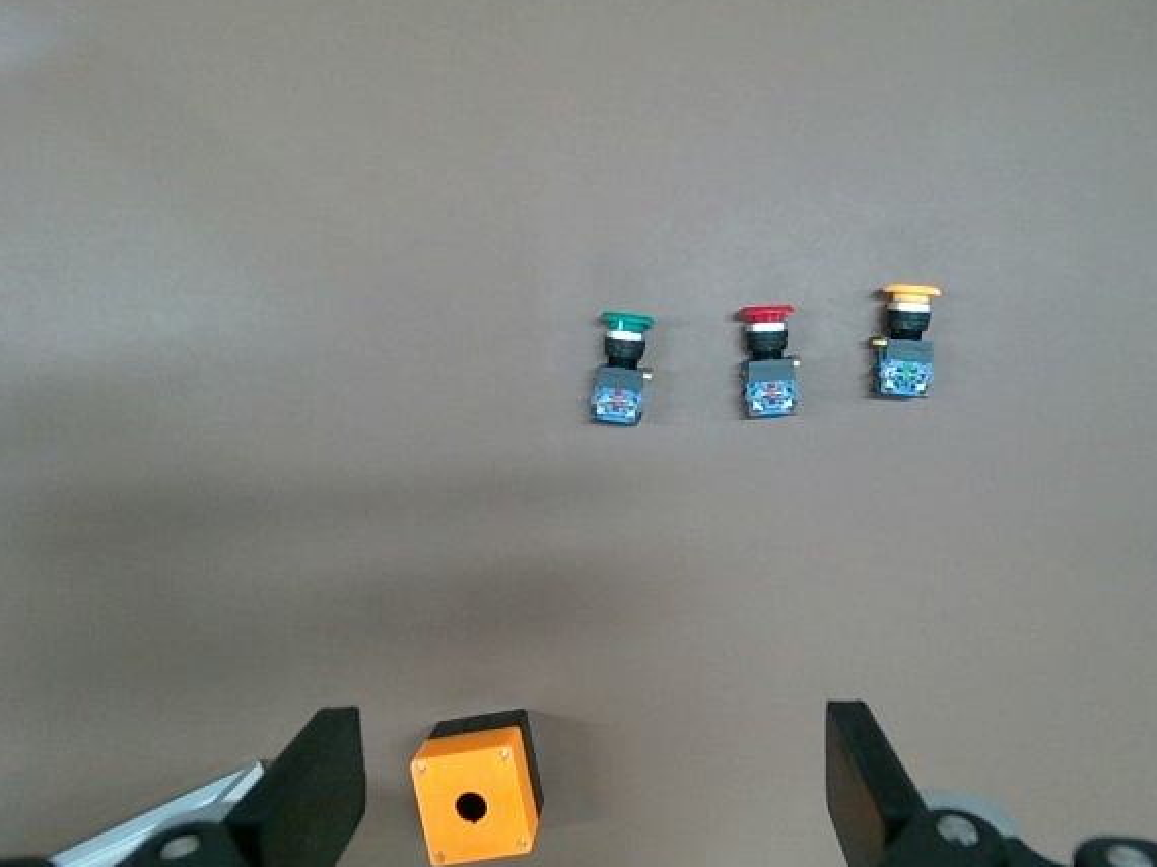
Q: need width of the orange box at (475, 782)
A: 8.3 cm
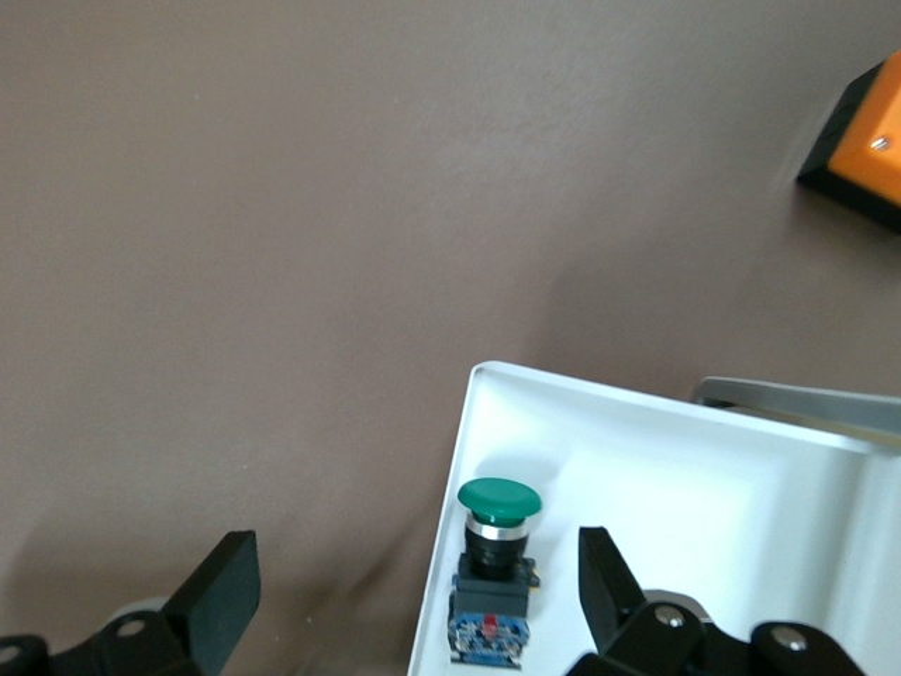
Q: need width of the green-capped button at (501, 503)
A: 3.7 cm
